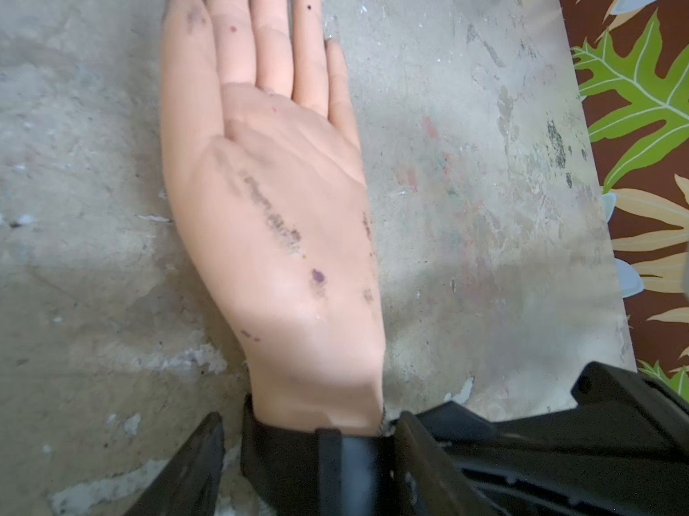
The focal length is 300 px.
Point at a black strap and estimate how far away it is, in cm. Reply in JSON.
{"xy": [342, 478], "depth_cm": 8.5}
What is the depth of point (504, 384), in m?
0.23
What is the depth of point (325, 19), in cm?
17.0
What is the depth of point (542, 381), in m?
0.26
